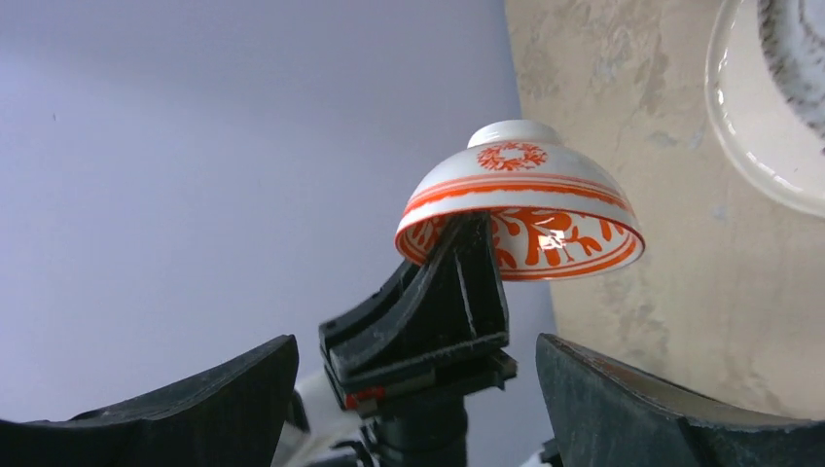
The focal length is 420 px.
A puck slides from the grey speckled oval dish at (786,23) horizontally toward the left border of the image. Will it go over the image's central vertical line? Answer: yes
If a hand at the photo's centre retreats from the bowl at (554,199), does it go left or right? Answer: left
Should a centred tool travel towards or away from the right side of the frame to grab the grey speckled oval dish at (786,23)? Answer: towards
